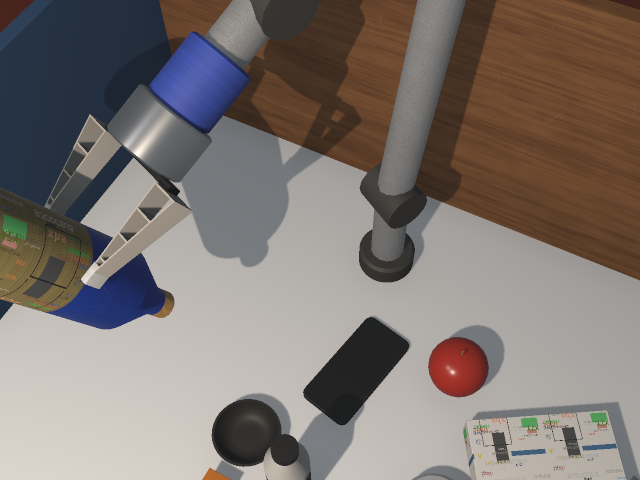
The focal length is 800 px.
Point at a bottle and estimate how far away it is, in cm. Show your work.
Location: (59, 265)
Edge pixels: (56, 315), (94, 230)
Size in the image = sqrt((94 - 56)^2 + (315 - 230)^2) = 93 px
Real size: about 8.4 cm
Depth = focal length * real size / size in the image = 800 * 8.4 / 93 = 72.3 cm
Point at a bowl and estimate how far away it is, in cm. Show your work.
Location: (245, 432)
Edge pixels: (226, 461), (263, 402)
Size in the image = sqrt((263 - 226)^2 + (461 - 402)^2) = 70 px
Real size: about 8.4 cm
Depth = focal length * real size / size in the image = 800 * 8.4 / 70 = 96.0 cm
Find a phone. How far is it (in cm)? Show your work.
Location: (355, 370)
Edge pixels: (321, 411), (389, 329)
Size in the image = sqrt((389 - 321)^2 + (411 - 329)^2) = 107 px
Real size: about 14.6 cm
Depth = focal length * real size / size in the image = 800 * 14.6 / 107 = 109.2 cm
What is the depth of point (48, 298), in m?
0.691
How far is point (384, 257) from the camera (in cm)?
109.0
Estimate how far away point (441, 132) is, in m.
1.074
